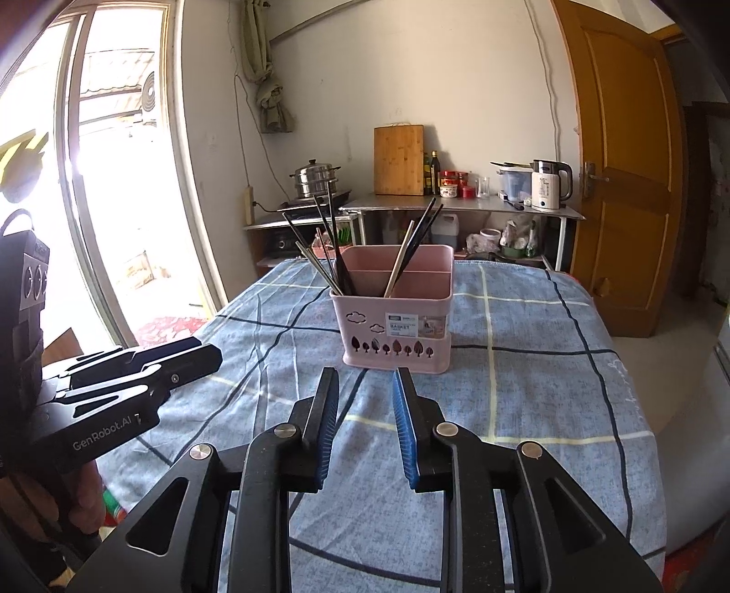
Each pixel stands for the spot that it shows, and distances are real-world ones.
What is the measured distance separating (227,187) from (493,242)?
1.561 meters

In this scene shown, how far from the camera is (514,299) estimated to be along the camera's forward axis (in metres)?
0.480

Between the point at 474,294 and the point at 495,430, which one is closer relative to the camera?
the point at 495,430

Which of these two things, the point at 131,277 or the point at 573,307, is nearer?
the point at 573,307

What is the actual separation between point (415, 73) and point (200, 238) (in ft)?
5.247

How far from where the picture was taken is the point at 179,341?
0.551ft

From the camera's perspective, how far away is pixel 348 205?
1.385m

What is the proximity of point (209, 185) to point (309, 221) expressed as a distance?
61.8 centimetres

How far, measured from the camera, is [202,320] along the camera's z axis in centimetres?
197.9

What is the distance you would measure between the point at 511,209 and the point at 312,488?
4.345 ft

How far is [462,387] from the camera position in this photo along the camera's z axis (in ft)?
1.047

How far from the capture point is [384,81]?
1311 mm

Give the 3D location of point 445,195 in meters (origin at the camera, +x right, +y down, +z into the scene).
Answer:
(0.456, -0.618, 1.431)

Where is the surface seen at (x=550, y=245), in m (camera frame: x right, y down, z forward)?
(1.064, -0.350, 1.316)

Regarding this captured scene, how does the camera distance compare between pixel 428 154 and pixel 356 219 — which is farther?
pixel 428 154

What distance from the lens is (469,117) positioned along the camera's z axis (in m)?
1.275

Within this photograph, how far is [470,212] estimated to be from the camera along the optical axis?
5.026 feet

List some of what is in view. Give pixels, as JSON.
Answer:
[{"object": "large window", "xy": [122, 192]}]
